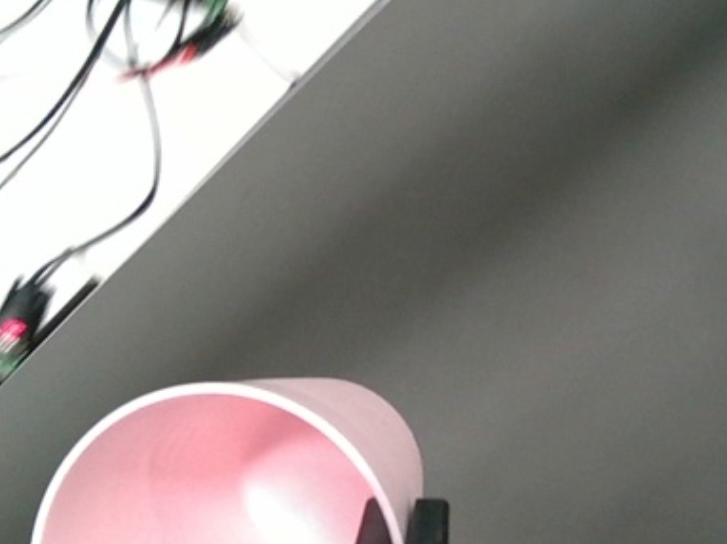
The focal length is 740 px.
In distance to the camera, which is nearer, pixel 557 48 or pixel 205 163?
pixel 557 48

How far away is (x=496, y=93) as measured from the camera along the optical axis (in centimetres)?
53.7

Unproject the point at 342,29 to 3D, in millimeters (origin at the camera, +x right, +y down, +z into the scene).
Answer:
(-15, -187, 575)

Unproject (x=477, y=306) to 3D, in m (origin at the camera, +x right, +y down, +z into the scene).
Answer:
(0.086, 0.026, 0.543)

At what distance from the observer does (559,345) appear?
52.6 cm

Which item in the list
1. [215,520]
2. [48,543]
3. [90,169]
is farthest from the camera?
[90,169]

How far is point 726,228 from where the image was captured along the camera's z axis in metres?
0.491

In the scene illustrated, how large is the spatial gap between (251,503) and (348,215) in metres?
0.373

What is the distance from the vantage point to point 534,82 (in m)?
0.529

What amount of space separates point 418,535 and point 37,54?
628 mm

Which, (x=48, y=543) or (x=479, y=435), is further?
(x=479, y=435)

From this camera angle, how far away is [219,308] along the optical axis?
23.75 inches

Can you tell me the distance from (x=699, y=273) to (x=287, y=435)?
1.252ft

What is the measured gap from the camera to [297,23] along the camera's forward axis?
0.585 m

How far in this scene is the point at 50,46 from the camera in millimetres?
647

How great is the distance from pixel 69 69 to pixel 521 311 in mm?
425

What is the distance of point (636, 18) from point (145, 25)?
38.7 cm

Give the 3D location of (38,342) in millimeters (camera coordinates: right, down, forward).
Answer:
(-276, 61, 658)

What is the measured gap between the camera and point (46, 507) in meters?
0.153

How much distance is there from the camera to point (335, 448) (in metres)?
0.221

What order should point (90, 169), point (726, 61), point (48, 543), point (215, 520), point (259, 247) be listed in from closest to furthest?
point (48, 543)
point (215, 520)
point (726, 61)
point (259, 247)
point (90, 169)

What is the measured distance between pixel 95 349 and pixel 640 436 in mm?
443

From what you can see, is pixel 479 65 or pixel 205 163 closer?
pixel 479 65
